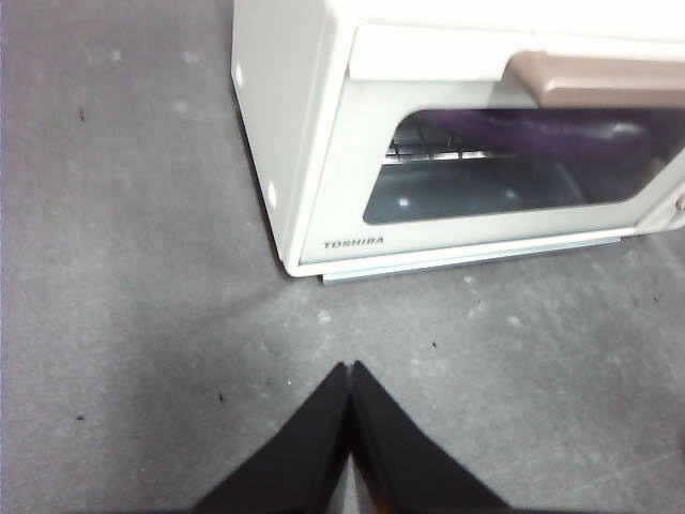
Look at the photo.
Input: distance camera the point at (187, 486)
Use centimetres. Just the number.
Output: 25.8
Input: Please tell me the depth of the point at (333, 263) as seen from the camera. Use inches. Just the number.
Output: 12.9
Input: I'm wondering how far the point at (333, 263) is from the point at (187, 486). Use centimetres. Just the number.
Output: 15.5
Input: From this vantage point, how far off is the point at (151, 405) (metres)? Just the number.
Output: 0.277
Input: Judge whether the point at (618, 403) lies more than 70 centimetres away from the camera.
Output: Nope.
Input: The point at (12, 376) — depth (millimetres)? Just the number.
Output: 269
